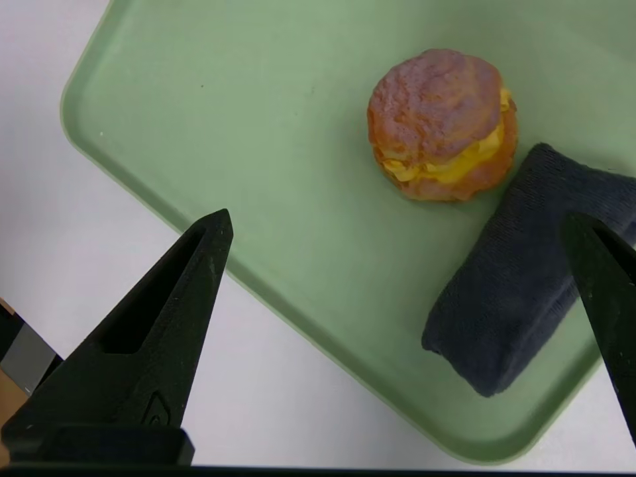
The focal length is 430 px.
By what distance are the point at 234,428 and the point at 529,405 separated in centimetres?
18.5

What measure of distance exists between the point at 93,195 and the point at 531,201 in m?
0.299

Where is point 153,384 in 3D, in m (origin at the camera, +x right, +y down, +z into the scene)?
(-0.028, 0.025, 0.076)

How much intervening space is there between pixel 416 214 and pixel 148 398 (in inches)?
7.78

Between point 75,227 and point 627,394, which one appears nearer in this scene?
point 627,394

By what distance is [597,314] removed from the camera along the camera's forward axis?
0.093 m

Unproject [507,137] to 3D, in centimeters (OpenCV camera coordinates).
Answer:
(9.2, -4.9, 20.2)

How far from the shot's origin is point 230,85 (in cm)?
29.1

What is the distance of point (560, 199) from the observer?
18.7cm

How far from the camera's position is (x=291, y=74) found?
10.89 inches

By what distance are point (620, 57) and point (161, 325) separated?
0.836 ft

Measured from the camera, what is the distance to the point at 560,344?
22.0cm

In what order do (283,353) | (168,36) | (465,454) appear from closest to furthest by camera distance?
(465,454) → (283,353) → (168,36)

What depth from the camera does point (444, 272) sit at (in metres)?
0.241

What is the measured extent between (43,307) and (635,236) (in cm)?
39.4

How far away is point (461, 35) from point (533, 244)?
0.132 m

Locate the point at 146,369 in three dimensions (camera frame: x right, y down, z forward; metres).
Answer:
(-0.028, 0.021, 0.073)

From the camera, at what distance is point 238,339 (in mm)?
288

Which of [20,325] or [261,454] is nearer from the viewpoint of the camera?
[261,454]

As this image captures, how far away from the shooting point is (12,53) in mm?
361

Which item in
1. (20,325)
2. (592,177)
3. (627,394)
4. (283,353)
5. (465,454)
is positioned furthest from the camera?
(20,325)

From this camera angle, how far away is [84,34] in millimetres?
337

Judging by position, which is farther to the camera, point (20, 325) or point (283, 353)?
point (20, 325)
